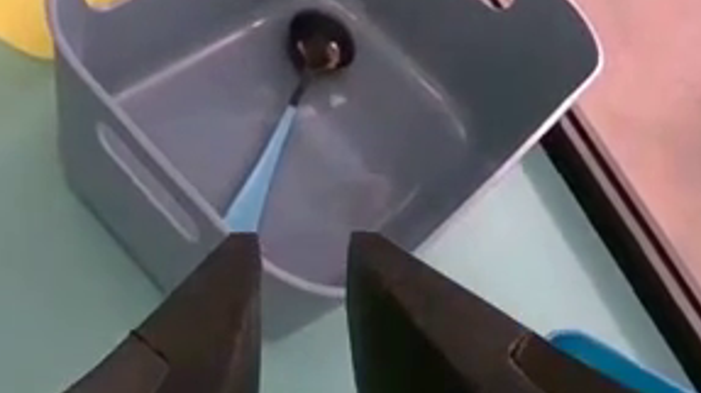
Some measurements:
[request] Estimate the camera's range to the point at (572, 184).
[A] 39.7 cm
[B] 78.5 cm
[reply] A
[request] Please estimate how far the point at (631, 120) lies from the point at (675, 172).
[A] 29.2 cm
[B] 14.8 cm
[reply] B
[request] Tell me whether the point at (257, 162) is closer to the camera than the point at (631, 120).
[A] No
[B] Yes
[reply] B
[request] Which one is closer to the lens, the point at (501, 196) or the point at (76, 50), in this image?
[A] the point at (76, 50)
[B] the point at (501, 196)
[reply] A
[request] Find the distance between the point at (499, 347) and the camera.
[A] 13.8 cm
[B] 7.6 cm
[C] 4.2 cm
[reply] B
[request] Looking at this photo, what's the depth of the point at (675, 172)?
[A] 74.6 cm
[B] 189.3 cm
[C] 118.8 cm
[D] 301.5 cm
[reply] B
